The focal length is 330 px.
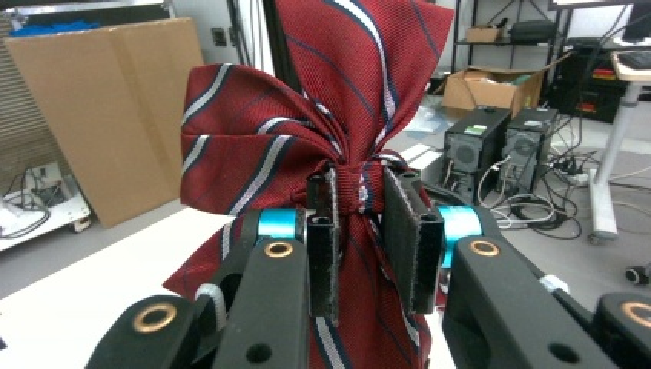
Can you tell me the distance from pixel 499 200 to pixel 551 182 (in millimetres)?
372

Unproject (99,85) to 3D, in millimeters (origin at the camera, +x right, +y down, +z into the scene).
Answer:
(-1002, -435, 1465)

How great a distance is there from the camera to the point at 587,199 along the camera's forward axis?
1523mm

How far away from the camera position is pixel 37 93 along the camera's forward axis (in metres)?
1.354

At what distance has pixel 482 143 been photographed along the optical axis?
137.8cm

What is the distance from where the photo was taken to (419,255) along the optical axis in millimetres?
75

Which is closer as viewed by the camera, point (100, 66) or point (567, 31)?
point (100, 66)

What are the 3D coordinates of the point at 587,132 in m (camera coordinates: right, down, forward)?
(1.679, -0.325, 2.123)

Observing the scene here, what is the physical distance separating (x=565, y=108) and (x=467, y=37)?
971 mm

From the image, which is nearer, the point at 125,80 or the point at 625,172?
the point at 125,80

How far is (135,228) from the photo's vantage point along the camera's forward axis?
1643mm

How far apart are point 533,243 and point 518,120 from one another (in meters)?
0.569

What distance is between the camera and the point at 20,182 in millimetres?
1766

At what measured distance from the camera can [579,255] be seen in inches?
48.69

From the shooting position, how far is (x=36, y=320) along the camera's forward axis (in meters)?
0.381

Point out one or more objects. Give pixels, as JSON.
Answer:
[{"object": "striped red bow tie", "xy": [307, 145]}]

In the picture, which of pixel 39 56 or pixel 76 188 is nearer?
pixel 39 56

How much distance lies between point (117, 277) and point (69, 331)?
0.078 m
